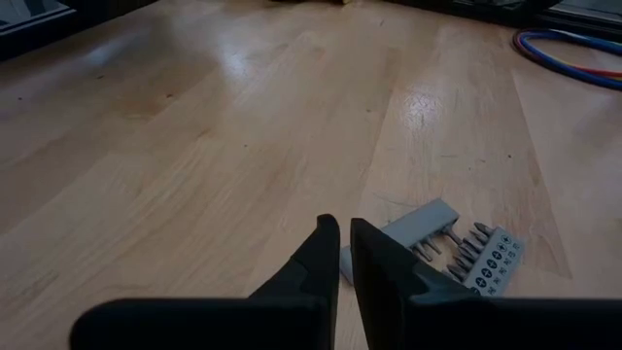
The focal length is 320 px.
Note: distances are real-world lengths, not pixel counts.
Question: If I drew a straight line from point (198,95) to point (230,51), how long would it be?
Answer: 0.096 m

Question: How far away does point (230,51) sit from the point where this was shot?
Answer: 0.345 m

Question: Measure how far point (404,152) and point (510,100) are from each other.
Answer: 0.166 m

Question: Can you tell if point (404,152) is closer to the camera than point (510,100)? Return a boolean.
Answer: true

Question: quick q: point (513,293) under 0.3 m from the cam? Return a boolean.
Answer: true

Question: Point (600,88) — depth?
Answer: 0.365 m

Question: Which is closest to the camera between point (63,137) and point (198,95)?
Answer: point (63,137)

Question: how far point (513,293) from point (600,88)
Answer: 0.343 m

